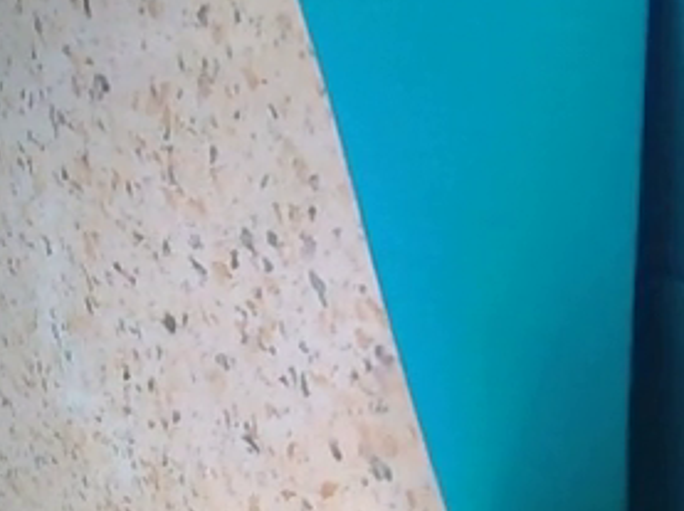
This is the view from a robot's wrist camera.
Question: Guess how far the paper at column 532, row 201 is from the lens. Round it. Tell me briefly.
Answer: The paper at column 532, row 201 lies at roughly 8cm from the camera.

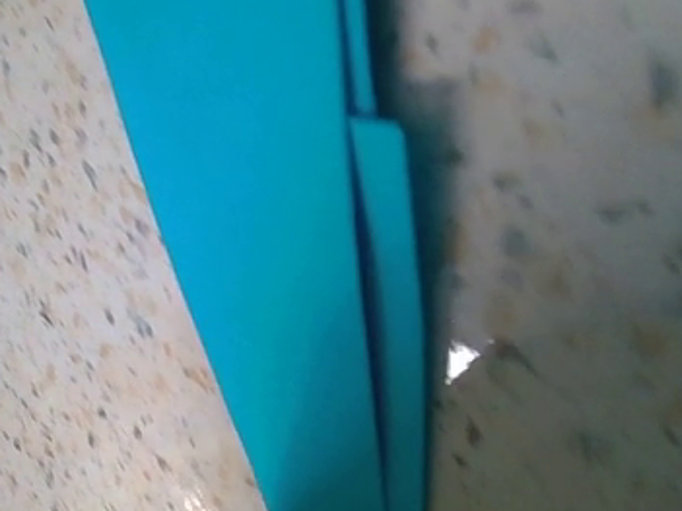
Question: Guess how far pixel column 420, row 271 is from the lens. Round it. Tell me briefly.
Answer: Pixel column 420, row 271 lies at roughly 7cm from the camera.

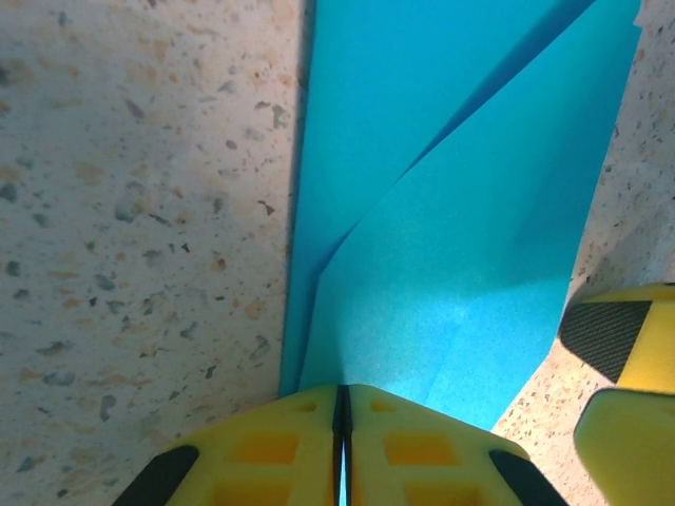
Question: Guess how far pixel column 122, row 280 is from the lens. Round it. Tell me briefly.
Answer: Pixel column 122, row 280 lies at roughly 6cm from the camera.

